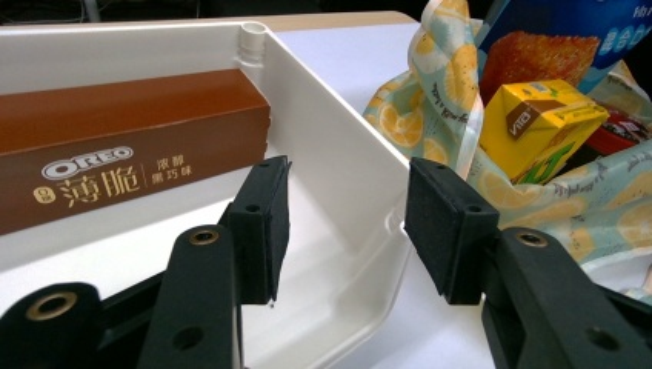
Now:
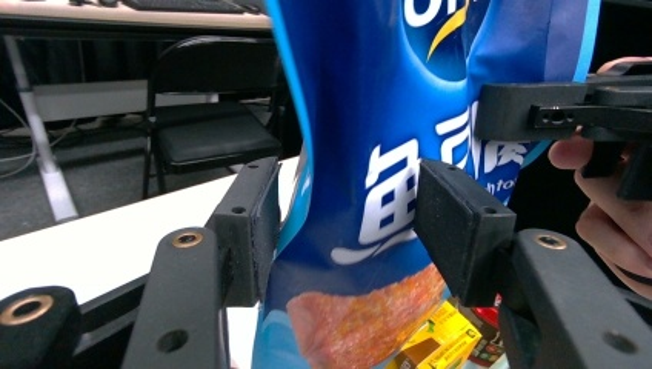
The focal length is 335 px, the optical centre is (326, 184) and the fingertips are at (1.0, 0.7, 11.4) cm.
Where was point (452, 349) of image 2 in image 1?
[581, 111]
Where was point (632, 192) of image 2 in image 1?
out of view
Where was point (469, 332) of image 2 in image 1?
[597, 108]
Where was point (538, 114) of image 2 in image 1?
out of view
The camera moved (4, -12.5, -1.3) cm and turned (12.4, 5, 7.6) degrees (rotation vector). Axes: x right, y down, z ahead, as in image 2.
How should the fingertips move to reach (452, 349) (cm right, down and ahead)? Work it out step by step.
Same point in image 1: (581, 111)
Lens distortion: small
With the camera's turn undone = (581, 111) rotated by (-12.4, -5, -7.6) degrees = (525, 158)
Disparity in y = 158 - 349 = -191 px
Pixels from centre = 158 - 184 = -26 px
Depth = (focal length × move down - pixels from centre × move ahead) / disparity = (335 × (-12.5) - (-26) × (-1.3)) / (-191) = (-4187.5 - 33.8) / (-191) = -4221.3 / (-191) = 22.1 cm
Right of the camera = (x - centre x) × depth / focal length = (452 - 326) × 22.1 / 335 = 8.3 cm
Down from the camera = (y - centre y) × depth / focal length = (349 - 184) × 22.1 / 335 = 10.9 cm
From the fingertips = (right, down, depth) - fingertips = (8.3, 10.9, 22.1) - (1.0, 0.7, 11.4) = (7.3, 10.2, 10.7) cm
If I closed now, would that point be between the fingertips? no
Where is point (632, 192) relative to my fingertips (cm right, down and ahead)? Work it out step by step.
Same point in image 1: out of view, so can't triangulate
Estimated depth ≈ 13.5 cm
Right of the camera ≈ 12.5 cm
Down from the camera ≈ 0.3 cm
From the fingertips = (right, down, depth) - fingertips = (12.5, 0.3, 13.5) - (1.0, 0.7, 11.4) = (11.5, -0.4, 2.1) cm
If I closed now, would that point be between the fingertips? no
